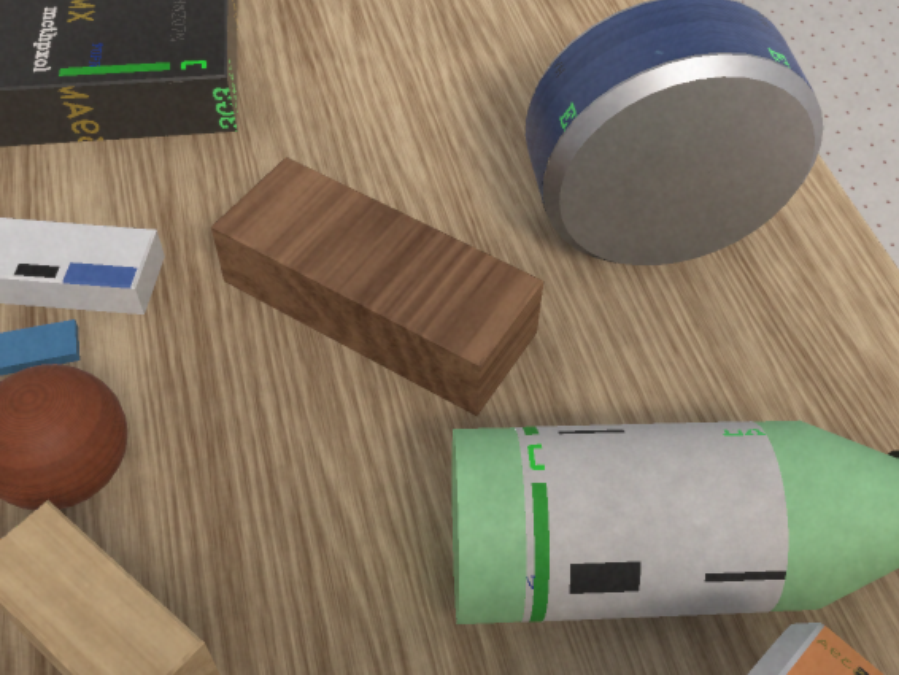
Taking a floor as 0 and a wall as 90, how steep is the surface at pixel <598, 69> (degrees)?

About 42°.

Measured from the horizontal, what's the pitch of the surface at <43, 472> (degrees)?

About 61°.

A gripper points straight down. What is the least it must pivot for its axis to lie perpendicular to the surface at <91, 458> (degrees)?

About 70°.

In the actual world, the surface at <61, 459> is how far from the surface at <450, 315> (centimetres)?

About 10.5 centimetres.

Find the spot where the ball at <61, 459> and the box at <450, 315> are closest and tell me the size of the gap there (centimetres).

About 5.5 centimetres.

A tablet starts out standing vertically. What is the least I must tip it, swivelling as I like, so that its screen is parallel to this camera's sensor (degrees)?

About 54°.

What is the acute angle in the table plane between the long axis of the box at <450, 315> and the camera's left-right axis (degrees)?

About 32°.

